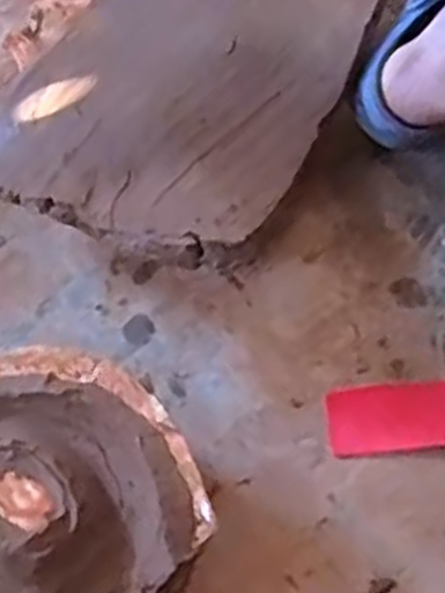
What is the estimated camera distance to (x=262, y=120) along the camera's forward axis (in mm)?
663

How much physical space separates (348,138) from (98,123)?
0.199 m

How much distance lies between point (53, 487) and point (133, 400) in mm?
72

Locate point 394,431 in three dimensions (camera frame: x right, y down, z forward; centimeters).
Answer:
(11.5, 9.0, 62.9)

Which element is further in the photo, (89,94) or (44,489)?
(89,94)

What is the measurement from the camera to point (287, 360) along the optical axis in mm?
655

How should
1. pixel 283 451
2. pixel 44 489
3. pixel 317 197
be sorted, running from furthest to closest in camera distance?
pixel 317 197 > pixel 283 451 > pixel 44 489

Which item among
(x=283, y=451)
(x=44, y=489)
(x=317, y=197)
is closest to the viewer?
(x=44, y=489)

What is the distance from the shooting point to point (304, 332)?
66.0 centimetres

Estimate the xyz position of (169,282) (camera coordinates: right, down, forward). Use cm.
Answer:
(-4.1, -1.1, 68.0)

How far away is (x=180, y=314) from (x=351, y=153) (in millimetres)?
189

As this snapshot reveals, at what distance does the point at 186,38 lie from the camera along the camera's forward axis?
0.686 metres

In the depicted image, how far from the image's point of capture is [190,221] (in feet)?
1.996

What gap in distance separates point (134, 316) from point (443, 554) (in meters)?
0.259

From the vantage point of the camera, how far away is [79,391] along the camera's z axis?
0.578 m

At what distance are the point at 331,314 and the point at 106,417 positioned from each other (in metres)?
0.188

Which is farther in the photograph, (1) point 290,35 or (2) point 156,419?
(1) point 290,35

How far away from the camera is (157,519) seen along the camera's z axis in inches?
21.53

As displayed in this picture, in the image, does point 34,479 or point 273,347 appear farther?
point 273,347

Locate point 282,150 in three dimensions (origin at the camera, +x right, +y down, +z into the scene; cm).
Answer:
(4.4, -10.7, 65.5)

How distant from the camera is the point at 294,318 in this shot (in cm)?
66.4

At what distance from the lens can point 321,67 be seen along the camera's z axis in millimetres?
680

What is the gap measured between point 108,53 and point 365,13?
20.3 centimetres
